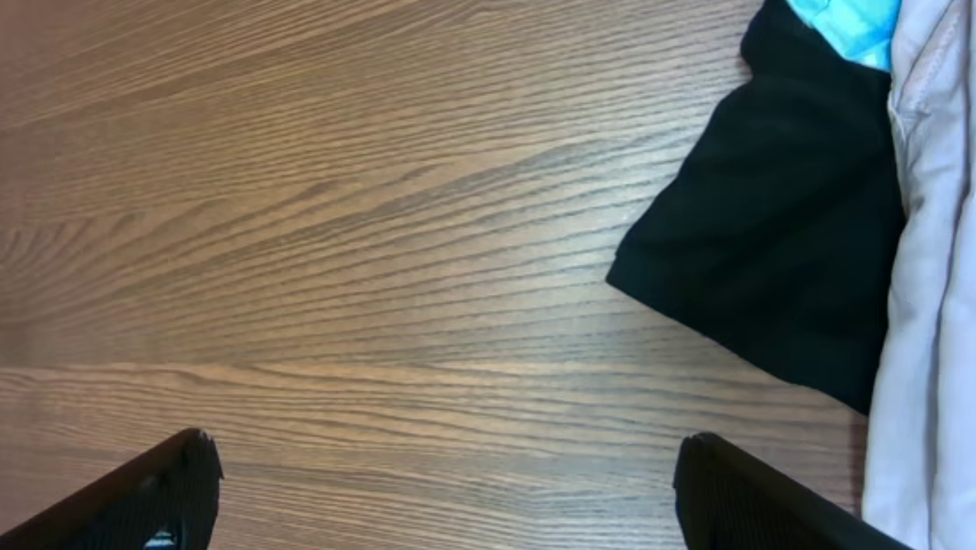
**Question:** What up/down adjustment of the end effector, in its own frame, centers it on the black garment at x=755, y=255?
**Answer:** Down: 42 mm.

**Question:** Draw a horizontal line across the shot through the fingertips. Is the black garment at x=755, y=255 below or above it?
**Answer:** Above.

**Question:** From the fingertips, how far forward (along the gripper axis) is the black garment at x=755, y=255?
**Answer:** Approx. 173 mm.

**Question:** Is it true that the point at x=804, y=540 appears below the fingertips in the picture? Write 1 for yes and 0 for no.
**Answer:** 1.

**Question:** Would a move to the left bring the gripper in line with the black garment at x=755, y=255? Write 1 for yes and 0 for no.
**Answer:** 0

